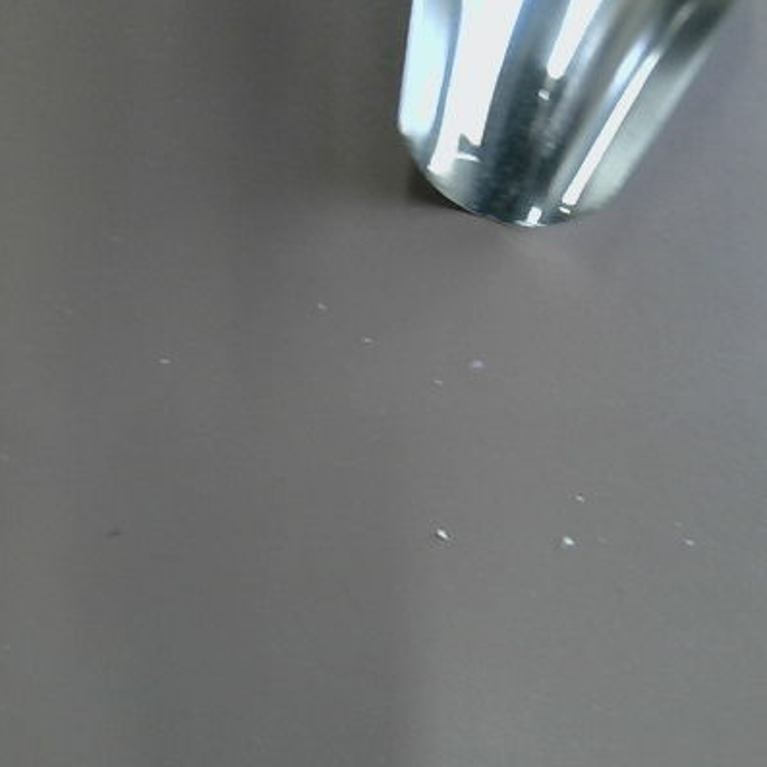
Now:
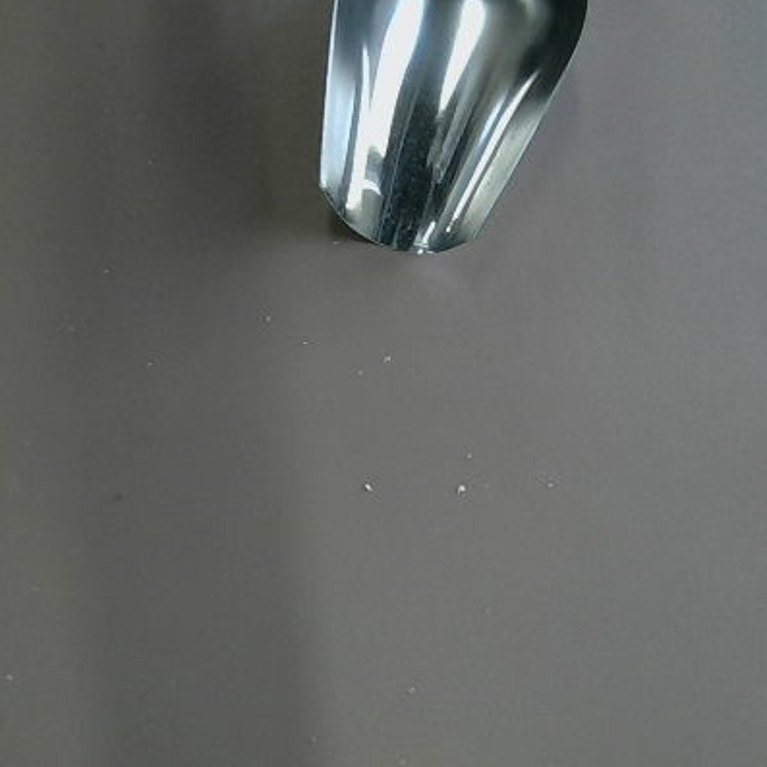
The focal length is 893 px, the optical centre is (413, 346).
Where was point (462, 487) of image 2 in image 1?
[569, 540]
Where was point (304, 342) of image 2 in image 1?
[368, 338]
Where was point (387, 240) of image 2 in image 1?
[484, 208]
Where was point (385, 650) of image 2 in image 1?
[454, 750]
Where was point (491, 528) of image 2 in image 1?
[604, 598]
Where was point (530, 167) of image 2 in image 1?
[679, 118]
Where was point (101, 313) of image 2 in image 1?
[110, 288]
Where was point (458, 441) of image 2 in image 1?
[566, 479]
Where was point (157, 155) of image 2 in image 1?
[191, 87]
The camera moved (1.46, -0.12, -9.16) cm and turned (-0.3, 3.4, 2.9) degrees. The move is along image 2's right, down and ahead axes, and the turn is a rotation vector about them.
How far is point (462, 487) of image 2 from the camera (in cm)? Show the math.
Same point in image 1: (569, 540)
Lens distortion: small
Corrected for the turn = (569, 540) rotated by (0.3, -3.4, -2.9) degrees = (524, 527)
Shift in x = 524 - 462 = 62 px
Pixels from centre = 524 - 413 = 111 px
Depth = (focal length * move right - pixels from centre * move ahead) / shift = (893 * 1.46 - 111 * (-9.16)) / 62 = (1303.78 - (-1016.76)) / 62 = 2320.54 / 62 = 37.4 cm
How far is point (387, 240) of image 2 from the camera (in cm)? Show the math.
Same point in image 1: (484, 208)
Lens distortion: small
Corrected for the turn = (484, 208) rotated by (0.3, -3.4, -2.9) degrees = (424, 202)
Shift in y = 202 - 240 = -38 px
Pixels from centre = 202 - 346 = -144 px
Depth = (focal length * move down - pixels from centre * move ahead) / shift = (893 * (-0.12) - (-144) * (-9.16)) / (-38) = (-107.16 - 1319.04) / (-38) = -1426.2 / (-38) = 37.5 cm
